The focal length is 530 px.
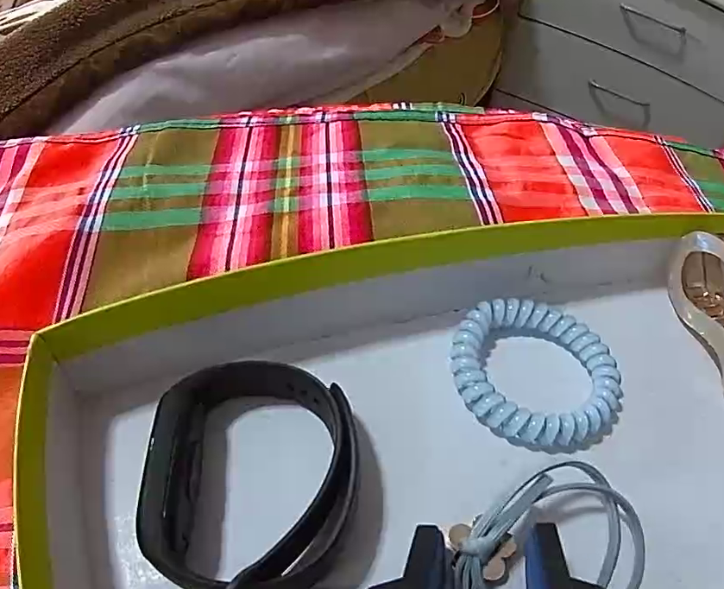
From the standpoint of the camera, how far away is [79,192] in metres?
0.21

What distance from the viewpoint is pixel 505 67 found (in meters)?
0.79

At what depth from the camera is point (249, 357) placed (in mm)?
152

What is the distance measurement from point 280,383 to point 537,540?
0.08 meters

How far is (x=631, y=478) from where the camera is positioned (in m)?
0.13

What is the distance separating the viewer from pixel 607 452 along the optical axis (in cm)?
13.9

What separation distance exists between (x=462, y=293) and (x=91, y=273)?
13.5cm

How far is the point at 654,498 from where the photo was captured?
12.9cm

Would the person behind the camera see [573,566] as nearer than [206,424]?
Yes

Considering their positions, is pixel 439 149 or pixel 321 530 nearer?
pixel 321 530

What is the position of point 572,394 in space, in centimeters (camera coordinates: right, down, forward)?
(6.4, 3.0, 15.2)

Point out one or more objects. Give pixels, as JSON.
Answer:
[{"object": "grey hair ties", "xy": [476, 546]}]

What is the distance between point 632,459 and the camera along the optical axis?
0.14 meters

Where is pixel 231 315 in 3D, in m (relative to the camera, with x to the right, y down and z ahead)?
(-0.036, 0.005, 0.145)

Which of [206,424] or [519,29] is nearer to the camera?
[206,424]

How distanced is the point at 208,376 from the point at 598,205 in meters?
0.18

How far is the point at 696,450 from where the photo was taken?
5.52 inches
